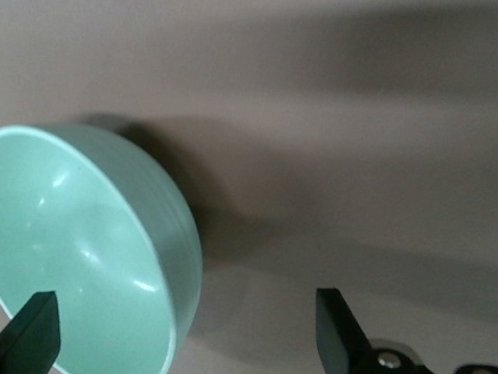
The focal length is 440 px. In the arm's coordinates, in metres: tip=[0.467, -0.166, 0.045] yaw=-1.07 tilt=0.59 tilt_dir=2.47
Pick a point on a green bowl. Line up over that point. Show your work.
Green bowl: pixel (75, 214)
Where the gripper would land: (250, 234)
Offset right in the picture ≈ -0.104 m
Offset up in the picture ≈ -0.013 m (measured in the arm's xy plane; from this camera angle, the point appears above the landing spot)
Picture right, in the arm's axes = (cos(yaw), sin(yaw)) = (cos(-1.07), sin(-1.07)) = (0.480, -0.877)
Picture up, in the arm's axes = (-sin(yaw), cos(yaw)) = (0.877, 0.480)
Move = offset right * picture right + offset up * picture up = -0.104 * (0.480, -0.877) + (-0.013) * (0.877, 0.480) = (-0.061, 0.085) m
Goal = tip + move = (0.467, -0.166) + (-0.061, 0.085) = (0.406, -0.081) m
Distance to move = sqrt((-0.061)^2 + 0.085^2) = 0.105 m
Lined up before the move (within 0.02 m)? 0.105 >= 0.02, so no
